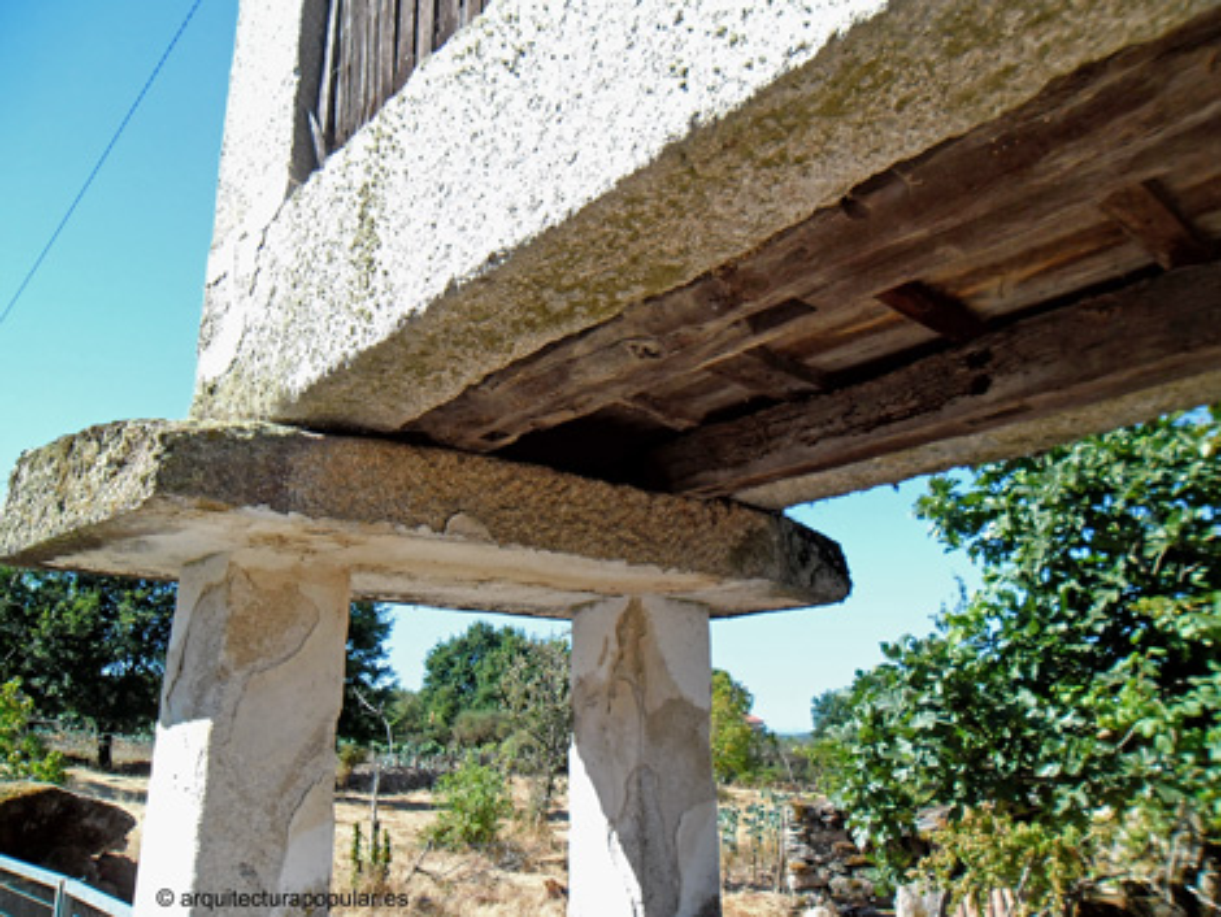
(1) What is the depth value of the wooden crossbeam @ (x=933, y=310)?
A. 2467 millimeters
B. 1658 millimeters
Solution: A
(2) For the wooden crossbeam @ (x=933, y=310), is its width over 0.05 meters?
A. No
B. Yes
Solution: B
